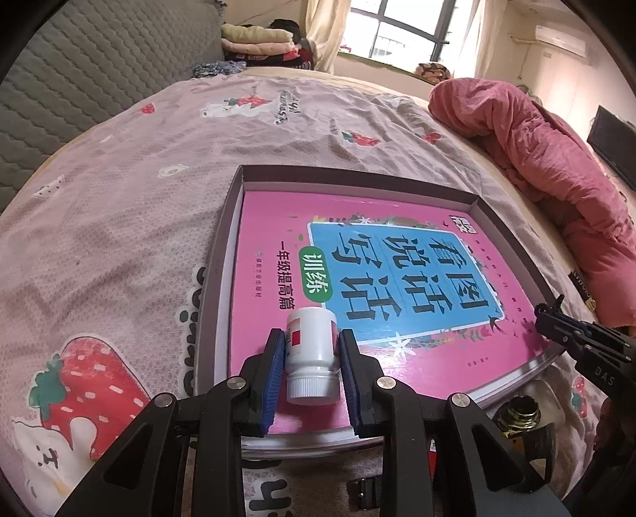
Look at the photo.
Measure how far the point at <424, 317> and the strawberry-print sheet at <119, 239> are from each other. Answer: about 9.8 inches
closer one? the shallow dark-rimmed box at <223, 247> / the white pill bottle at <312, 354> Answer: the white pill bottle
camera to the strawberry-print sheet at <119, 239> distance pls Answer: about 6.1 inches
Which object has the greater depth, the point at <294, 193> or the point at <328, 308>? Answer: the point at <294, 193>
